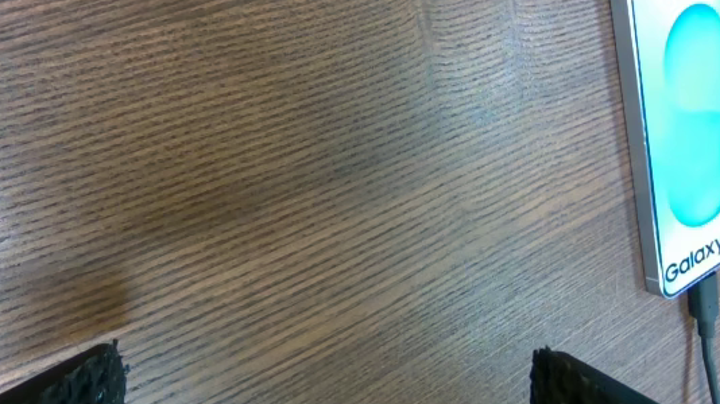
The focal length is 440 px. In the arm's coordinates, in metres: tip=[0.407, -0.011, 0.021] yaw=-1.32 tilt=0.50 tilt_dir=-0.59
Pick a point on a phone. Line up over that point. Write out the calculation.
Phone: at (678, 10)
Where the gripper would land: (287, 315)
Offset right in the image ≈ 0.155 m
Offset up in the image ≈ 0.105 m
Image right, in the arm's axes = (cos(yaw), sin(yaw)) = (cos(-1.32), sin(-1.32)) = (0.248, -0.969)
Image up, in the arm's axes = (-sin(yaw), cos(yaw)) = (0.969, 0.248)
Move = offset right × image right + offset up × image up = 0.155 × (0.248, -0.969) + 0.105 × (0.969, 0.248) = (0.140, -0.124) m
New position = tip + move = (0.407, -0.011) + (0.140, -0.124) = (0.547, -0.135) m
Distance to move = √(0.140² + (-0.124)²) = 0.187 m
Already lined up (within 0.02 m)? 0.187 ≥ 0.02, so no
